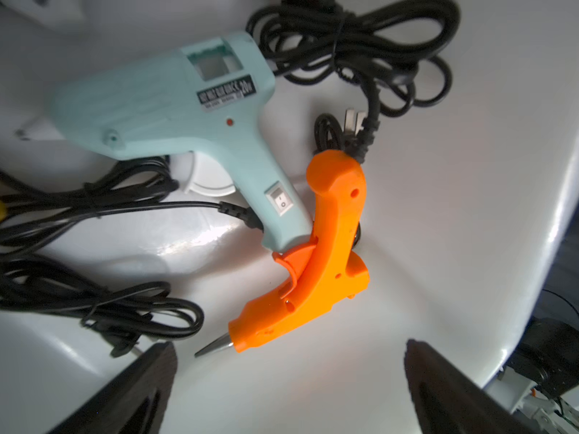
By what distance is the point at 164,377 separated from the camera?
90 millimetres

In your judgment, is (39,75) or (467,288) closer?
(39,75)

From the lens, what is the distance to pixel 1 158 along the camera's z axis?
0.109m

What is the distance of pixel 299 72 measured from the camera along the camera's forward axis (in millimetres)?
149

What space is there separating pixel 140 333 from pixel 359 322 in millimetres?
175

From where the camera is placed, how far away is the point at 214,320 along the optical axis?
0.663 ft

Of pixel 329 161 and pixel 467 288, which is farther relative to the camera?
pixel 467 288

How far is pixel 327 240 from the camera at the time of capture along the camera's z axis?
13.7 cm

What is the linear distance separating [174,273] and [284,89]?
0.452 ft

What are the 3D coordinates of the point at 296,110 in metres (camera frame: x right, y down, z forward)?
(0.005, -0.065, 0.160)

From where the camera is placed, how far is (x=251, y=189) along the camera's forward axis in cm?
12.8

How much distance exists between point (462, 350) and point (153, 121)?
0.805 feet

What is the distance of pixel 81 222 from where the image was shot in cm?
13.4

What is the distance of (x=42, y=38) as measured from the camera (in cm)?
9.9

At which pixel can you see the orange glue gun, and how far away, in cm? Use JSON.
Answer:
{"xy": [318, 278], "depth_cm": 14.6}

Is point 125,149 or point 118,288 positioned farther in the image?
point 118,288

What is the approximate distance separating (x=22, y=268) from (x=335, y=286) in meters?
0.172

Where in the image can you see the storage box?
[465, 151]

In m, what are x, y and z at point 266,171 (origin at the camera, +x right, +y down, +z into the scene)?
(-0.012, -0.022, 0.127)
